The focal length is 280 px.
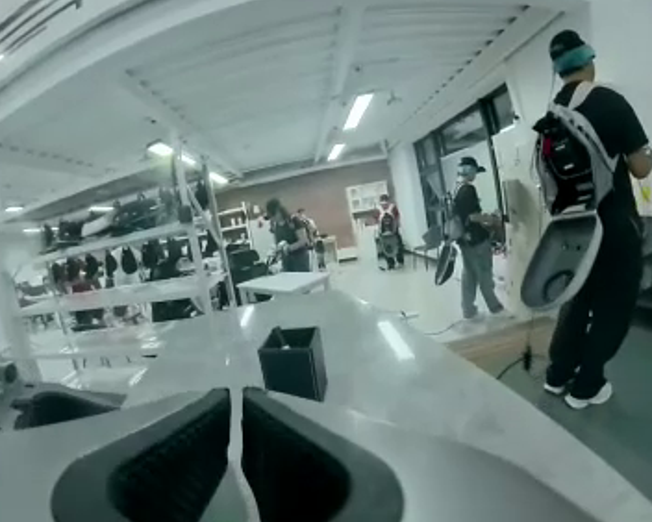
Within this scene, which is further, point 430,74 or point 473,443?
point 430,74

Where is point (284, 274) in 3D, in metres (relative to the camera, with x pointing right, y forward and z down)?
(-0.459, 3.145, 0.160)

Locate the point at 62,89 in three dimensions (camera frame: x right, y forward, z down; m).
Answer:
(-1.807, 1.221, -1.280)

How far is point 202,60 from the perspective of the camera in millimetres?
1961

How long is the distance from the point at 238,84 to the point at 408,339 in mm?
3015

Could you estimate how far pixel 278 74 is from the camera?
2.63 metres

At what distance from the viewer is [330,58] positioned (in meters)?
2.55

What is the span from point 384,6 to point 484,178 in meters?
3.03

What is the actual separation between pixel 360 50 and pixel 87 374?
14.543ft

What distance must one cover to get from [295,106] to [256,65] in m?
1.28

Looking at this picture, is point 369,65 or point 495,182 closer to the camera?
point 369,65

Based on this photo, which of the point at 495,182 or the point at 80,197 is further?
the point at 495,182

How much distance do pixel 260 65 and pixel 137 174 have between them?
5.665 feet

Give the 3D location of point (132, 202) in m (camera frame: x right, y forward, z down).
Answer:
(-1.340, 1.628, -0.419)

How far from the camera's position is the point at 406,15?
204.9cm

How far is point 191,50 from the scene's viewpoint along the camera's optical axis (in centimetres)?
178.0

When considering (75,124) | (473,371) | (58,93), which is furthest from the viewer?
(75,124)

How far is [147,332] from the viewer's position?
6.381 feet

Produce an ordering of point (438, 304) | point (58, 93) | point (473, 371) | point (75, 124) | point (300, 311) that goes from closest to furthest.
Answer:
point (473, 371) < point (300, 311) < point (58, 93) < point (75, 124) < point (438, 304)

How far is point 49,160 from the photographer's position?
7.841 ft

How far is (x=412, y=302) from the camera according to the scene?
3.85 m

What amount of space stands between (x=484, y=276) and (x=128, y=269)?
3.51 m

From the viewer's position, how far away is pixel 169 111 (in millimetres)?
2550
